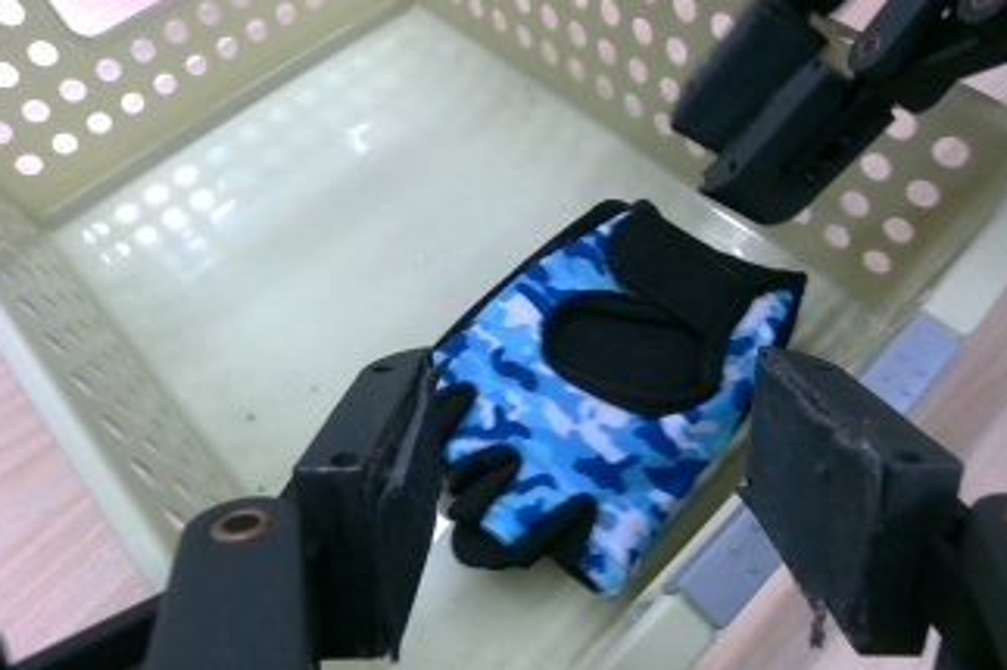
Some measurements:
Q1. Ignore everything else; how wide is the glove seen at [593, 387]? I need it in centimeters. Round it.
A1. around 12 centimeters

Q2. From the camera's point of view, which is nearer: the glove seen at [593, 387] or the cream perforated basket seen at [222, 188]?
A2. the glove

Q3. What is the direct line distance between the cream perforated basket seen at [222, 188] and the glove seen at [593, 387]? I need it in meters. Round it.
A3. around 0.18 meters

